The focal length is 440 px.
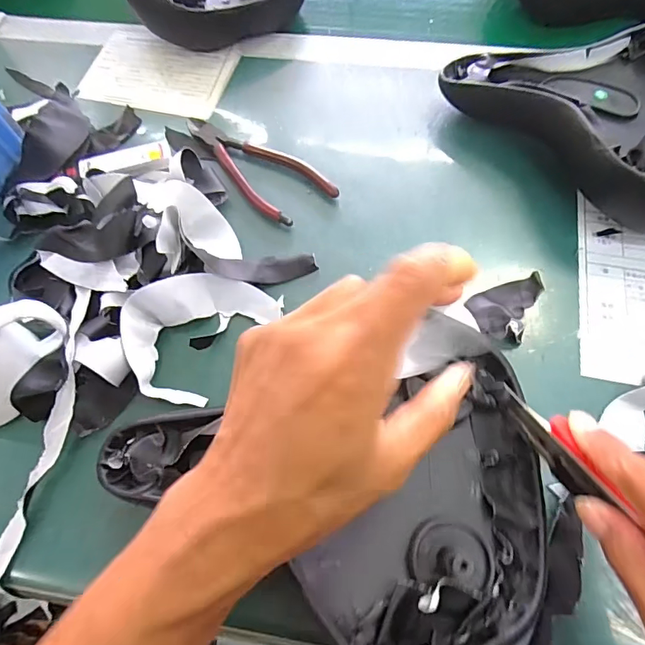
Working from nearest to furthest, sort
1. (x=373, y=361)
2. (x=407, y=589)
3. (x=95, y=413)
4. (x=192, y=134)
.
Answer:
(x=373, y=361)
(x=407, y=589)
(x=95, y=413)
(x=192, y=134)

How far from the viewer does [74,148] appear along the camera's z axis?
1.340ft

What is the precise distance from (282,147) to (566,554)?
38.2 centimetres

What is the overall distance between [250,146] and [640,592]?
1.333 ft

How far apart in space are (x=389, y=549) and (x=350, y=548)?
0.021 meters

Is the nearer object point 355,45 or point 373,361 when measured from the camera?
point 373,361

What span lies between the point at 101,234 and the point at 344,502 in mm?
288

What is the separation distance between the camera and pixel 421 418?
17.1cm

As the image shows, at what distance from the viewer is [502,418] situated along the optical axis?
0.263 metres

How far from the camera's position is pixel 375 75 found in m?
0.456

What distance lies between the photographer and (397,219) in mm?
372

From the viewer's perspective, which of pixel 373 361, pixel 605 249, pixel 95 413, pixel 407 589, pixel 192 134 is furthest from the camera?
pixel 192 134

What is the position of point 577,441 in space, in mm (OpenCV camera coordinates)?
(126, 59, 220)

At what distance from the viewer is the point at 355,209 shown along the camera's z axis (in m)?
0.382

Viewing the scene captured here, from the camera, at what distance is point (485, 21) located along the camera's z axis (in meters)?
0.531

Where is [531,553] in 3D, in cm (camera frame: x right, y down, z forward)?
(10.9, 12.0, 23.1)

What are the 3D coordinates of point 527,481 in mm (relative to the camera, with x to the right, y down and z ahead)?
(115, 89, 248)

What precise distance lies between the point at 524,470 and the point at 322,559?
122 millimetres

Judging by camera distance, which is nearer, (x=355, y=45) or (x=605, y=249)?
(x=605, y=249)

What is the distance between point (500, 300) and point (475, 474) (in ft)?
0.457

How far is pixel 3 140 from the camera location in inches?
15.35

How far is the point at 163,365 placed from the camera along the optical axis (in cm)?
32.9

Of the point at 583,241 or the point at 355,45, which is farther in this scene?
the point at 355,45
